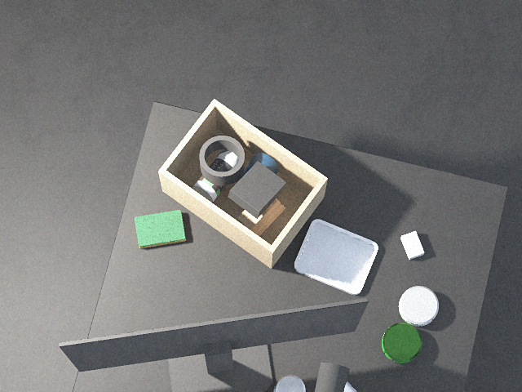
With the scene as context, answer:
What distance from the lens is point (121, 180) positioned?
4.264 meters

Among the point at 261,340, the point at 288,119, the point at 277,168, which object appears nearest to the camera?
the point at 261,340

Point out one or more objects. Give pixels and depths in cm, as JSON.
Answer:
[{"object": "sponge", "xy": [160, 229], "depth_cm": 332.8}, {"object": "monitor", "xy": [217, 346], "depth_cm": 300.9}]

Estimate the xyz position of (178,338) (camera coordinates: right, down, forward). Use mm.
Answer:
(-159, 274, 2905)

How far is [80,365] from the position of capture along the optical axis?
3.054m

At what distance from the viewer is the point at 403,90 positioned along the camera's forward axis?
14.229 ft

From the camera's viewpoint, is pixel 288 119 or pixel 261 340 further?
pixel 288 119

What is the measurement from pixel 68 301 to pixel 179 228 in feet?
3.102

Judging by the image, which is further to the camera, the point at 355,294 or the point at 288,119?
the point at 288,119

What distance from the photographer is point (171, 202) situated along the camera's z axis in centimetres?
336.8

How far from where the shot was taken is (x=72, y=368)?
13.562 ft

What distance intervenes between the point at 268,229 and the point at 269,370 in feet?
1.026

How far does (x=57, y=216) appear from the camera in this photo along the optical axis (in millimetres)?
4236

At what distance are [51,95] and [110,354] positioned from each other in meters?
1.510

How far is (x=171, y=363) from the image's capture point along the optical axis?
327.0cm

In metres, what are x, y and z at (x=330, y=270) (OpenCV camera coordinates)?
(0.154, 0.164, 3.331)

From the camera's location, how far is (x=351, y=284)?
10.905 ft

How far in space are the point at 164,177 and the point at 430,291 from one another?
629 mm
